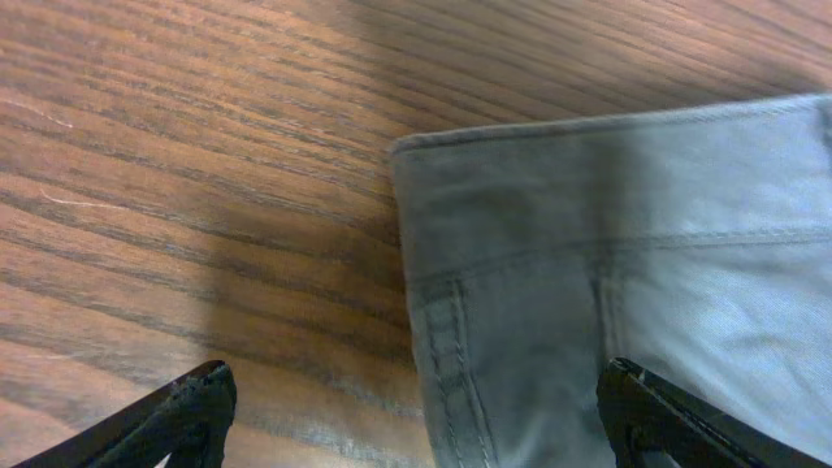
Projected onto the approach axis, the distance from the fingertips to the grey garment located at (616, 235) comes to 5.2 centimetres.
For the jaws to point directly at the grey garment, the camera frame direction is up.
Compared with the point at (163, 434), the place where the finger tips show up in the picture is higher.
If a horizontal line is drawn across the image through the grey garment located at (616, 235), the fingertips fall below it.
